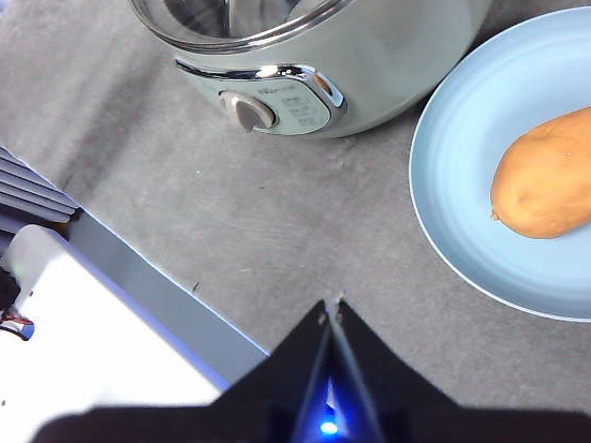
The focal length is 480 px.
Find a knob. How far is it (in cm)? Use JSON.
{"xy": [242, 108], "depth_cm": 31.5}
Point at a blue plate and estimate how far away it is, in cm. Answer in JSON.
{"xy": [566, 60], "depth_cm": 32.7}
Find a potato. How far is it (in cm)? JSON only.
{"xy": [566, 173], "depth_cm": 25.7}
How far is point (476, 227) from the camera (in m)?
0.323
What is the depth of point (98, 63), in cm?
55.3
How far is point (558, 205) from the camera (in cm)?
26.3
